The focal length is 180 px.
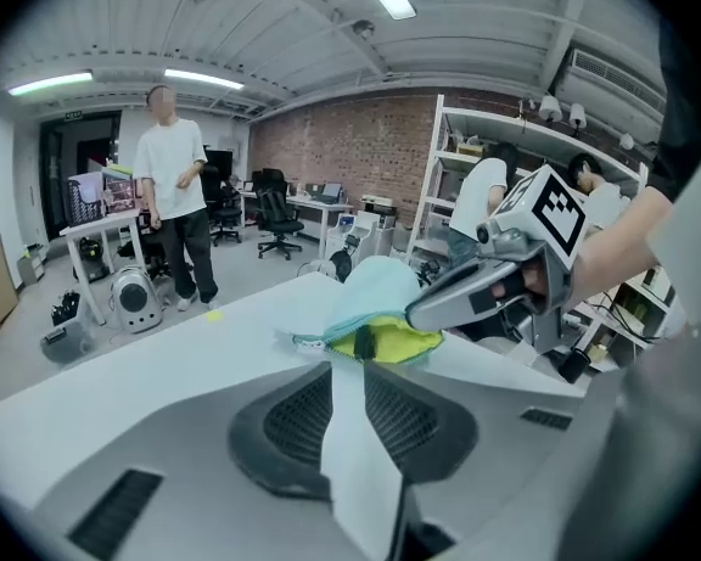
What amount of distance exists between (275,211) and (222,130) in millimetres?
3264

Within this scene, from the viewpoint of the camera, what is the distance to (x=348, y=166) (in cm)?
245.3

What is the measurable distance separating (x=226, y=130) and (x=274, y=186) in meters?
2.96

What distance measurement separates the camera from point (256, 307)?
25.2 centimetres

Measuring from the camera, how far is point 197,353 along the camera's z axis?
15.9cm

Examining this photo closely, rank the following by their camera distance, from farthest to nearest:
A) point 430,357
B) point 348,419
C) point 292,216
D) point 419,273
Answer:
1. point 292,216
2. point 419,273
3. point 430,357
4. point 348,419

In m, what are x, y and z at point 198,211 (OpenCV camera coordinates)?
(-1.008, -0.460, 0.962)

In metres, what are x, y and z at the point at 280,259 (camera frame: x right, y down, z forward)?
(-0.890, -0.262, 2.233)

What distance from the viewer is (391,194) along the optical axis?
2279mm

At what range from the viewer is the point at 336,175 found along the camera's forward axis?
2.61 metres

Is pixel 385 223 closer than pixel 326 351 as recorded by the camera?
No

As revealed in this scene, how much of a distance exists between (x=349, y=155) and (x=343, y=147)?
169 millimetres

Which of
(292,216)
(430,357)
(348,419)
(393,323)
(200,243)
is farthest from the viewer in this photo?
(292,216)

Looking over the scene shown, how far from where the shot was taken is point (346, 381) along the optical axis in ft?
0.57

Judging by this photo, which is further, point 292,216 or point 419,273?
point 292,216

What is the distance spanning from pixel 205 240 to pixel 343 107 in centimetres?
276.4

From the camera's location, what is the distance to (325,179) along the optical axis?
8.957ft

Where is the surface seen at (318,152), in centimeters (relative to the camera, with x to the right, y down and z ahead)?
(-52.5, -212.6, 264.3)

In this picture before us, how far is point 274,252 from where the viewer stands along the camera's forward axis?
95.18 inches

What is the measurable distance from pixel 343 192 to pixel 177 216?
2.23 meters

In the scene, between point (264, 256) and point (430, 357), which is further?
point (264, 256)

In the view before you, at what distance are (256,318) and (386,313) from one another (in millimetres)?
173

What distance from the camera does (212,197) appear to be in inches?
90.79
